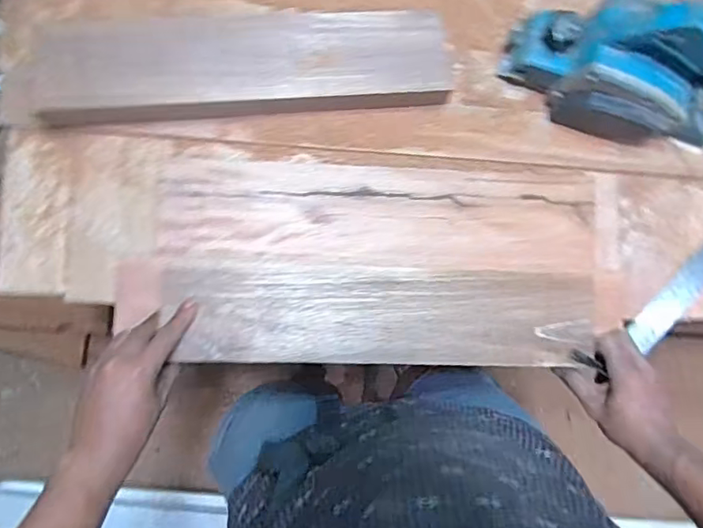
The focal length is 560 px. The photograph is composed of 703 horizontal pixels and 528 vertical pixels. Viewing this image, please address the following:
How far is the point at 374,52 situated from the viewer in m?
0.65

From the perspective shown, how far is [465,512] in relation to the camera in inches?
13.19

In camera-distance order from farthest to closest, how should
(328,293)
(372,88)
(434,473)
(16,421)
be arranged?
(16,421), (372,88), (328,293), (434,473)

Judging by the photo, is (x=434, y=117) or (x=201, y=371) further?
(x=201, y=371)

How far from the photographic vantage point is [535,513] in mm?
348

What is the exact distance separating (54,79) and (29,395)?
39.68 inches

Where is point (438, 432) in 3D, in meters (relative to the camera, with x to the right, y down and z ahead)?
(0.067, 0.130, 0.429)

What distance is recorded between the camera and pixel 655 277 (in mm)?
694

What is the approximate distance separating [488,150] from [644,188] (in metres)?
0.20

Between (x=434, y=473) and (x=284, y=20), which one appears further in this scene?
(x=284, y=20)

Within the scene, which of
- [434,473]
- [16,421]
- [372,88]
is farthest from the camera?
[16,421]

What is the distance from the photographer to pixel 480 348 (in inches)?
23.61

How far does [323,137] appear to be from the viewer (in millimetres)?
668

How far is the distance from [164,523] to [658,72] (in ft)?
4.29

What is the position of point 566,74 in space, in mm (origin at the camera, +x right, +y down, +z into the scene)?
(249, -219, 643)

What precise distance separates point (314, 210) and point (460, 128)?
0.21 meters

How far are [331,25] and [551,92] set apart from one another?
0.28 meters

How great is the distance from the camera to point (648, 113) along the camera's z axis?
0.64m

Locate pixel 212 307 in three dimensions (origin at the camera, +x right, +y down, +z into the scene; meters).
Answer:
(-0.144, 0.044, 0.573)

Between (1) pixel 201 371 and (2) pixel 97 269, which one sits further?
(1) pixel 201 371

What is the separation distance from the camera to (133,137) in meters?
0.64

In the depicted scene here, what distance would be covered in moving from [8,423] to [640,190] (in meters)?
1.41

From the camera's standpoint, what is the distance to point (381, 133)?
673mm
